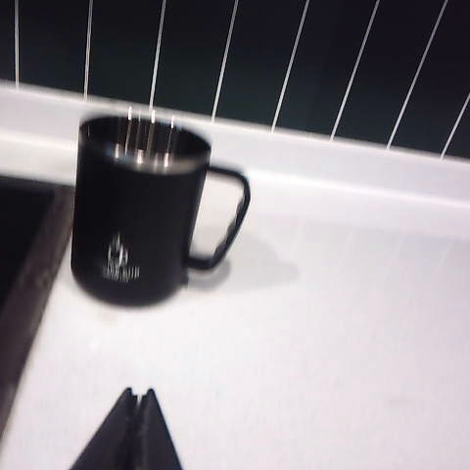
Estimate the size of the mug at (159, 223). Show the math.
Real size ≈ 12.4 cm
Opposite edges: (155, 301), (166, 122)
Size in pixels = √((166 - 155)² + (301 - 122)²) = 179 px
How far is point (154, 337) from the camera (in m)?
0.29
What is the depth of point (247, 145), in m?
0.55
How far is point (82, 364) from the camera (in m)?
0.26
